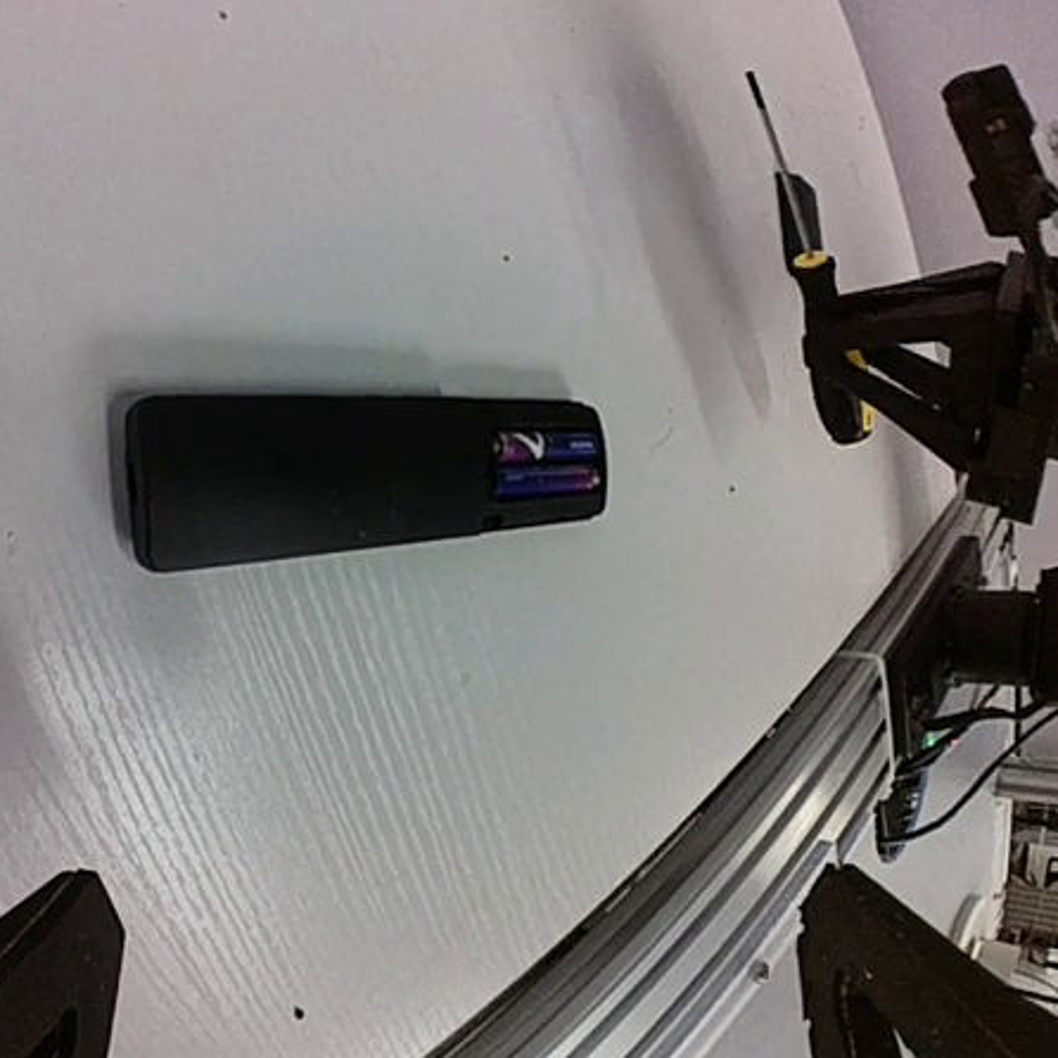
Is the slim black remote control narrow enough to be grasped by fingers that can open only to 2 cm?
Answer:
no
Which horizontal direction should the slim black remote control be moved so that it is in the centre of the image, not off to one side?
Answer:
right
